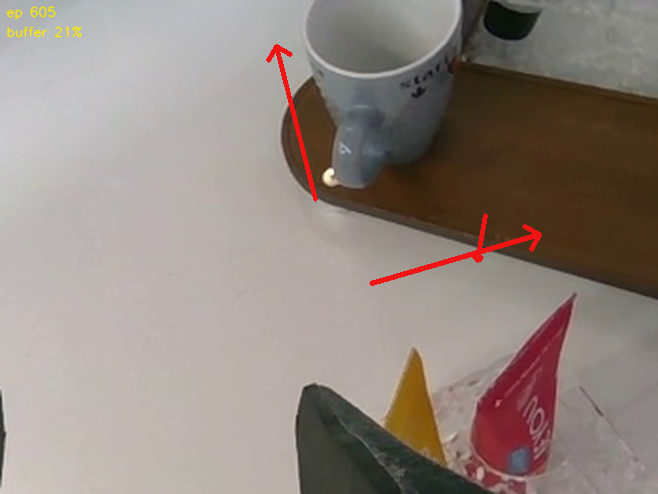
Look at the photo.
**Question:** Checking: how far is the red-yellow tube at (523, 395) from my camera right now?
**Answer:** The picture puts the red-yellow tube at (523, 395) at a depth of 27.3cm.

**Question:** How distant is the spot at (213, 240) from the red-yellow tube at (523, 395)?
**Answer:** The red-yellow tube at (523, 395) and the spot at (213, 240) are 23.9cm apart.

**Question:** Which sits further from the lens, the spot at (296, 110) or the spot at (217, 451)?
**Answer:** In terms of distance to the camera, between the spot at (217, 451) and the spot at (296, 110) the larger belongs to the spot at (296, 110).

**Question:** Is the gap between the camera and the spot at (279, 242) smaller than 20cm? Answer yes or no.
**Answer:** no

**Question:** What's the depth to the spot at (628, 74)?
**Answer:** The spot at (628, 74) lies at roughly 46.7cm from the camera.

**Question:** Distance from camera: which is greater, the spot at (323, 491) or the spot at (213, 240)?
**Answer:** Measured from the camera, the farther of the spot at (323, 491) and the spot at (213, 240) is the spot at (213, 240).

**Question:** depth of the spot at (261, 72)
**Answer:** Relative to the camera, the spot at (261, 72) sits at a depth of 52.4cm.

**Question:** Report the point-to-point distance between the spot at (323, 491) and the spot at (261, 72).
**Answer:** Straight-line distance, the spot at (323, 491) to the spot at (261, 72): 42.7cm.

